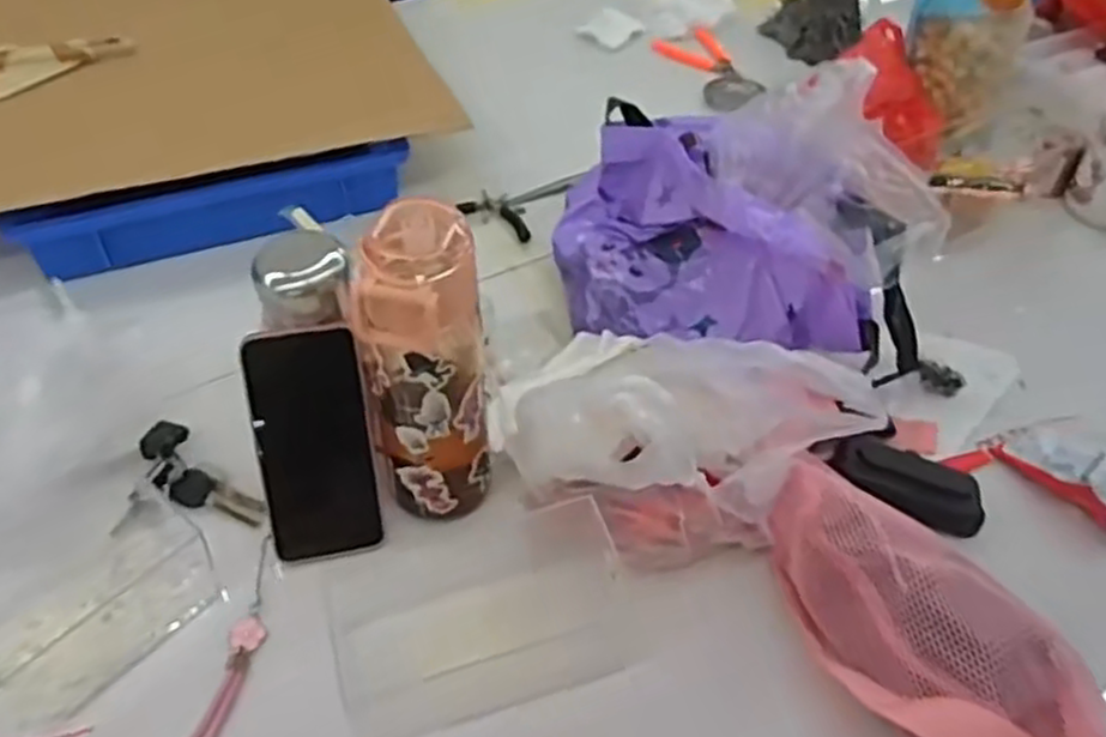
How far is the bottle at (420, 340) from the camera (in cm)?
58.4
